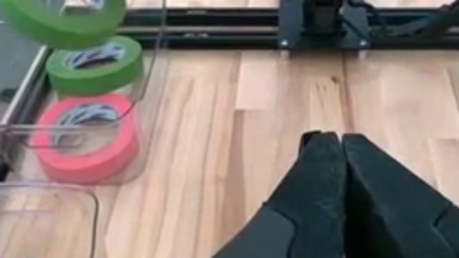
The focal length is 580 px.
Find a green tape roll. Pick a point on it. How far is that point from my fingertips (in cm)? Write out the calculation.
Where the fingertips would meet: pixel (344, 165), depth ≈ 11.0 cm
Green tape roll: pixel (91, 73), depth ≈ 71.3 cm
Ahead = object depth − fingertip depth = 71.3 − 11.0 = 60.3 cm
Right of the fingertips ≈ -25.7 cm
Down from the fingertips ≈ -0.7 cm
Distance = √(ahead² + right² + down²) = √(60.3² + (-25.7)² + (-0.7)²) = 65.6 cm
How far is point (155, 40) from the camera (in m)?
0.813
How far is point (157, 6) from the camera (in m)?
0.871
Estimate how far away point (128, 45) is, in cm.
77.0
